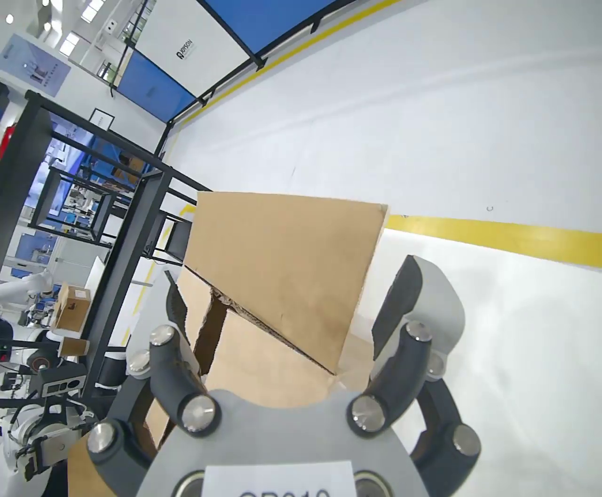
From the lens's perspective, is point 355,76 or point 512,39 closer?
point 512,39

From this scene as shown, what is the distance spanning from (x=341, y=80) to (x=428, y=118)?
754 millimetres

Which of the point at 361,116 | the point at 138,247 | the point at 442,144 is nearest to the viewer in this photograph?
the point at 138,247

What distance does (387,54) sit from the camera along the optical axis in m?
1.266

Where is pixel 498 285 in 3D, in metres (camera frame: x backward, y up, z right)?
(-0.222, -0.042, 0.210)

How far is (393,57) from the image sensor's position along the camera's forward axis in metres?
1.227

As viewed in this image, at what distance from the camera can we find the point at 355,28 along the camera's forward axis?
153.7 cm

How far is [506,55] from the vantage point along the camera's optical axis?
82.3cm

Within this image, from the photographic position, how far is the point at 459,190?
2.635 ft

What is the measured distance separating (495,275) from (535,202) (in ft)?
2.320

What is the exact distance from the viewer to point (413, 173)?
3.067 feet

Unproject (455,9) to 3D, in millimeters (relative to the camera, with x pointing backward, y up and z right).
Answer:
(-1044, 1229, 853)

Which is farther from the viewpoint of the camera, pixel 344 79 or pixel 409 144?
pixel 344 79

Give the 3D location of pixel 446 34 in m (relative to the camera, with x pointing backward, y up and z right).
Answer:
(-1.041, 1.062, 0.777)

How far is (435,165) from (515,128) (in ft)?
0.933

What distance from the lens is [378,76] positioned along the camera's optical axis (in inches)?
49.44

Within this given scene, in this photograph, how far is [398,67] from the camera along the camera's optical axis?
1.186 metres

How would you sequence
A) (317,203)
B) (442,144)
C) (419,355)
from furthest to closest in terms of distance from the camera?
(442,144)
(317,203)
(419,355)

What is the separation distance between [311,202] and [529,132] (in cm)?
101.7

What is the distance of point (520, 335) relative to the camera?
19.9 centimetres

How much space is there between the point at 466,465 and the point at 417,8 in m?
1.998

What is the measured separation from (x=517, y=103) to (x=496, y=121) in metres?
0.099

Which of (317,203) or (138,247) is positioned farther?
(138,247)
